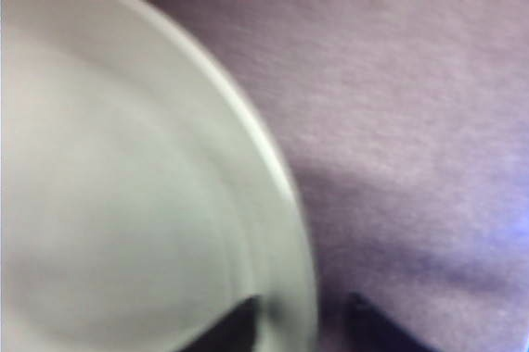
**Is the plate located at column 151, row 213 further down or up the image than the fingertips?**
up

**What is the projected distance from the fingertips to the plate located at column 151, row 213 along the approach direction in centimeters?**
1.4

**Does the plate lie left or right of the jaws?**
left

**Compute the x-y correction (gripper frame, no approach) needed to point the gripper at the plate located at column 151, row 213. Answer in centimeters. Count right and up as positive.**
(-4.9, 2.7)

